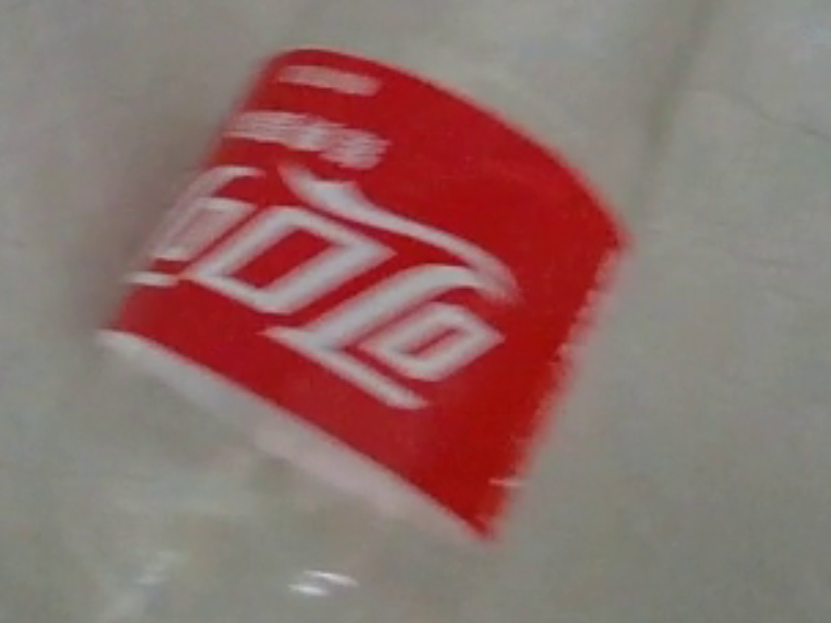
**Do you know how wide the red label at (382, 264) is in millimetres?**
54

**Estimate the distance between the camera and the red label at (382, 264). (in millimetres)**
128

